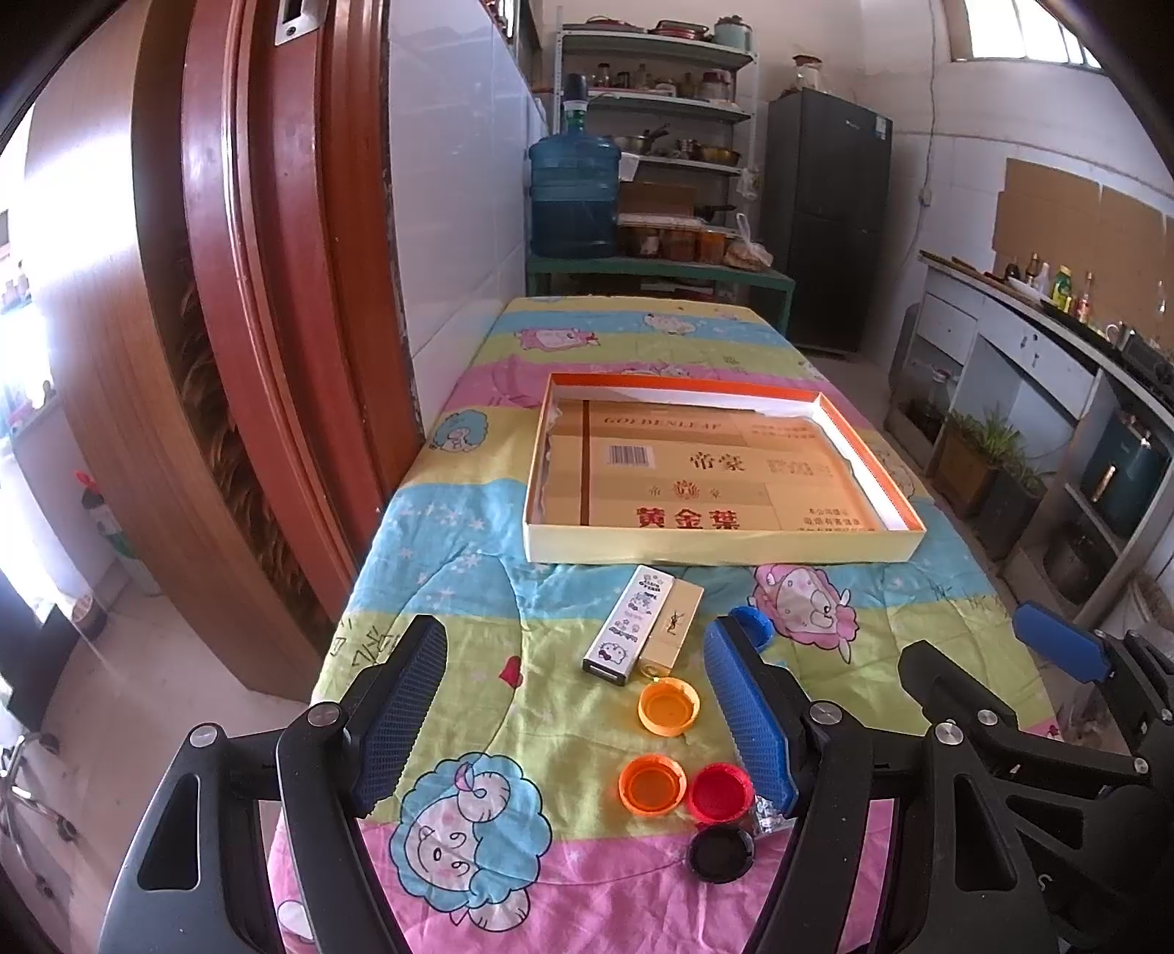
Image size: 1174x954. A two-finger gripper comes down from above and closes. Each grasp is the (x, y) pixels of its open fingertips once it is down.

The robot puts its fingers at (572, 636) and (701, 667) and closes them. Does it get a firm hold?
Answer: Yes

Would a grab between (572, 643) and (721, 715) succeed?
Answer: Yes

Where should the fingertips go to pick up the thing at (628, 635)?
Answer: [[588, 618], [697, 662]]

